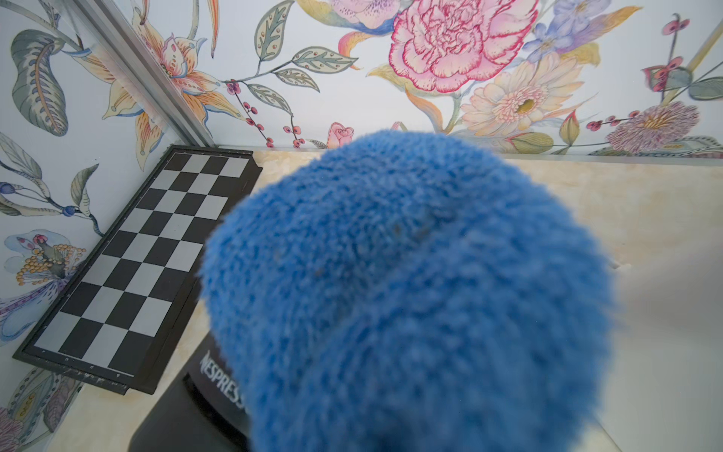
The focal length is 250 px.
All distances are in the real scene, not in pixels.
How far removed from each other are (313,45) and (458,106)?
215mm

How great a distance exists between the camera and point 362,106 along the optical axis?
394 mm

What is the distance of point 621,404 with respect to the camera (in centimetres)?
20.0

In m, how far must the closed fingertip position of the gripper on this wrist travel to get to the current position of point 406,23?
0.339

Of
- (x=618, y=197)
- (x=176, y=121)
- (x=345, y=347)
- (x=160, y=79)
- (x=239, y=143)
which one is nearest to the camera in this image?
(x=345, y=347)

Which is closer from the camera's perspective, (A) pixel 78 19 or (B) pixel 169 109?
(A) pixel 78 19

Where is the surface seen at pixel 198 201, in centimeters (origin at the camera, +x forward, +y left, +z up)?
(37.0, 23.3, 2.6)

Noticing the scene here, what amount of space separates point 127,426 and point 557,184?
59.5 centimetres

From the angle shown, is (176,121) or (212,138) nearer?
(176,121)

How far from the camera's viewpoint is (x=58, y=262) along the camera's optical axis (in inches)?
12.49

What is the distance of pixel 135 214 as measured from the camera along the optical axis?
37.1 centimetres

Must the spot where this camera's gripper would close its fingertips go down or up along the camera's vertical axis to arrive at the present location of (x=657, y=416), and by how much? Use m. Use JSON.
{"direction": "down", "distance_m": 0.078}

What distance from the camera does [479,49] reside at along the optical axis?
0.307 meters

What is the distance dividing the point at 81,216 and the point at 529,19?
59.4 centimetres

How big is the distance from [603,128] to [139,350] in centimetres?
64.9

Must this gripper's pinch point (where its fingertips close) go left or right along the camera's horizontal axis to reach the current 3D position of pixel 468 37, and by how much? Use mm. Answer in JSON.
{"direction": "right", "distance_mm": 130}

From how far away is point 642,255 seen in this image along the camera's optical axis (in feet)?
0.977

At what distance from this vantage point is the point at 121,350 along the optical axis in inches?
10.78

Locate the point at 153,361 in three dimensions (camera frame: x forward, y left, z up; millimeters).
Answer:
(279, 225, -146)

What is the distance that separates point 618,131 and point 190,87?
0.660 meters

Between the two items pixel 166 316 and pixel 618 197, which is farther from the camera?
pixel 618 197

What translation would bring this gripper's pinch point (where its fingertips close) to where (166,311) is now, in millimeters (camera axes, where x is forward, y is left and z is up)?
(196, 220, -48)

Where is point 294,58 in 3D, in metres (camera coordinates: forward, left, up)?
(0.350, 0.088, 0.209)

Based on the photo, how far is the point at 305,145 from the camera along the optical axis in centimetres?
48.0

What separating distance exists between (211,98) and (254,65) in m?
0.116

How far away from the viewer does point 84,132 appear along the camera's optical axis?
334 millimetres

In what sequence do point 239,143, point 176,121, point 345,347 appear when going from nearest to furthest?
point 345,347, point 176,121, point 239,143
